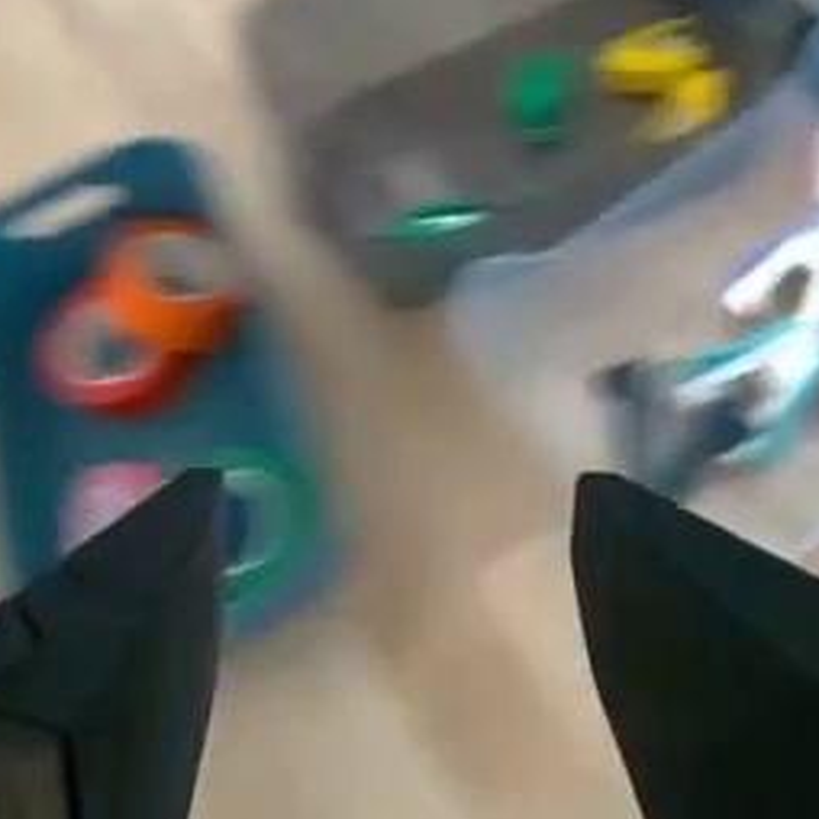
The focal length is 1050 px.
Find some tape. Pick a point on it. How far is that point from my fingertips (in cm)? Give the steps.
Where the fingertips would meet: pixel (412, 516), depth: about 10.9 cm
Tape: pixel (169, 272), depth: about 45.4 cm
Ahead = object depth - fingertip depth = 45.4 - 10.9 = 34.5 cm
Right of the fingertips: about -7.2 cm
Down from the fingertips: about -4.7 cm
Straight-line distance = sqrt(ahead^2 + right^2 + down^2) = sqrt(34.5^2 + (-7.2)^2 + (-4.7)^2) = 35.6 cm
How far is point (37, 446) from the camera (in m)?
0.477
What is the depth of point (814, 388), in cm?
38.5
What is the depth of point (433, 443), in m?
0.434
